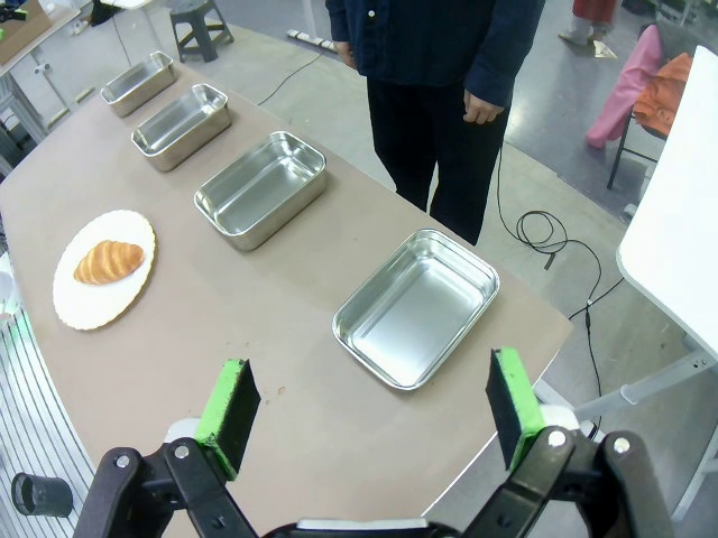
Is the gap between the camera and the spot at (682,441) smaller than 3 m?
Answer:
yes
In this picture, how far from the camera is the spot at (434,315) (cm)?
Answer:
51.2
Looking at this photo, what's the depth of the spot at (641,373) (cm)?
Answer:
125.6
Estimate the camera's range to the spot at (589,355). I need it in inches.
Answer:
52.5
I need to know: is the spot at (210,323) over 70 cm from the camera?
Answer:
no
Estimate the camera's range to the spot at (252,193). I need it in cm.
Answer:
64.7
